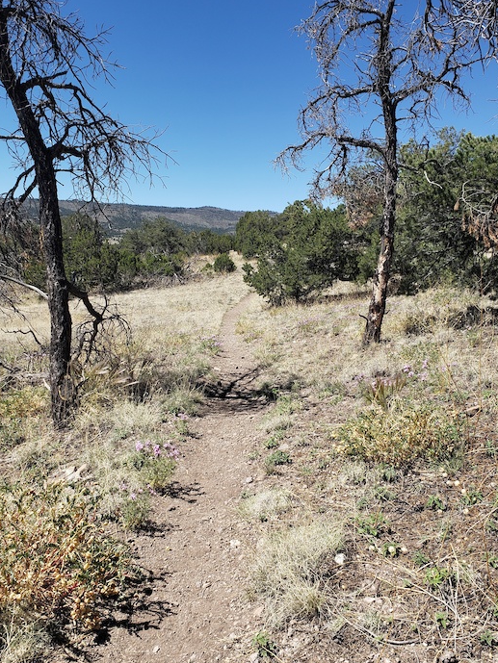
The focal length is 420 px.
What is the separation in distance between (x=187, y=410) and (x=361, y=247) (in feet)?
41.4

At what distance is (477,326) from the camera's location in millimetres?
8118

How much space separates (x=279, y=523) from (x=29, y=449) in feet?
11.4

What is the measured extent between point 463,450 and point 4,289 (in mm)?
7101

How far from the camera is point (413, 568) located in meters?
2.82

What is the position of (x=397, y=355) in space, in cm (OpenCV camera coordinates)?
(265, 43, 755)

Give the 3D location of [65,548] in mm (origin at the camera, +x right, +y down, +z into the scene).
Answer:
(-1389, 1647, 3151)

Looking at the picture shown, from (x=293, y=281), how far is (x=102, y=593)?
14.7 m

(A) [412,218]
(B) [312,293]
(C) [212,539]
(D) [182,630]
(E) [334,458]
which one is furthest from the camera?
(B) [312,293]

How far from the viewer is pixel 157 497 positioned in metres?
4.60

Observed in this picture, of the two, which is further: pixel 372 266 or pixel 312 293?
pixel 312 293

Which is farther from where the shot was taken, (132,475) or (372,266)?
(372,266)

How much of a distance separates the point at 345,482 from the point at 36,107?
6354mm

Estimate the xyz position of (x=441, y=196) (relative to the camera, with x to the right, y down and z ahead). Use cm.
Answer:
(385, -269, 854)

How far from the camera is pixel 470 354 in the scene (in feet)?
21.6

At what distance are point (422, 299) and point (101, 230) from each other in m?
8.97

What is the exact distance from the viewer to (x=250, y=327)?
47.6 feet

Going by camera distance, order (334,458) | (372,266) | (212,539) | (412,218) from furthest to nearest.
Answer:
(372,266), (412,218), (334,458), (212,539)

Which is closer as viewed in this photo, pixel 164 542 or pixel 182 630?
pixel 182 630

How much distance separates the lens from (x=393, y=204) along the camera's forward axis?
309 inches

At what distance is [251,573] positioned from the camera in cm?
322

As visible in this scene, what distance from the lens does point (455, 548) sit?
2.86 metres

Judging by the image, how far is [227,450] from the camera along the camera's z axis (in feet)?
19.0
